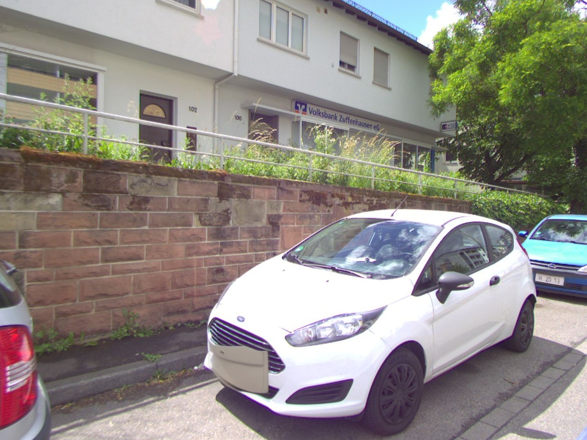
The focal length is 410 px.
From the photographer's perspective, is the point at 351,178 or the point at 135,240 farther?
the point at 351,178

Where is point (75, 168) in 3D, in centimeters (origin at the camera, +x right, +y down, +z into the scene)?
(-195, -44, 361)

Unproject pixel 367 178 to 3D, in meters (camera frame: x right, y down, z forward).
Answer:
(1.28, -0.69, 7.12)

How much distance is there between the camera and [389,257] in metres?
4.80

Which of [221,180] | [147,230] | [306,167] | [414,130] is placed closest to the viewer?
[147,230]

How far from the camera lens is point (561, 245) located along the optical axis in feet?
24.8

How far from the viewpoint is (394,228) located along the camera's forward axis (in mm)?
4814

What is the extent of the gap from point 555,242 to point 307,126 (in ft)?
27.8

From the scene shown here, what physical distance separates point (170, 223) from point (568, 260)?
6665 mm

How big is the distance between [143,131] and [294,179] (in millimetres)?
6420

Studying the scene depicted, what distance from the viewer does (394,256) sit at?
15.6 feet

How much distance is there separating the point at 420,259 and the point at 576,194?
37.5 ft

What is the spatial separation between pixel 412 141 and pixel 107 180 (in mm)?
16167

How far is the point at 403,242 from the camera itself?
4.74m

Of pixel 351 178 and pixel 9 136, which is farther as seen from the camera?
pixel 351 178

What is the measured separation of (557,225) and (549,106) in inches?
119

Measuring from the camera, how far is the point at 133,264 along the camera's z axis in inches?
158

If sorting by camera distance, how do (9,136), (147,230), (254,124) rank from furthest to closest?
(254,124), (147,230), (9,136)

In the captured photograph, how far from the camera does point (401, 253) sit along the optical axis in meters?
4.69

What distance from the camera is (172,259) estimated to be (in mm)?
4297

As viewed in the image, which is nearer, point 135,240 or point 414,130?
point 135,240

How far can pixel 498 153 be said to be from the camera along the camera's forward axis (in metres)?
26.9

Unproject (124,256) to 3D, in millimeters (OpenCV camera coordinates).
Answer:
(-1649, 340, 3968)
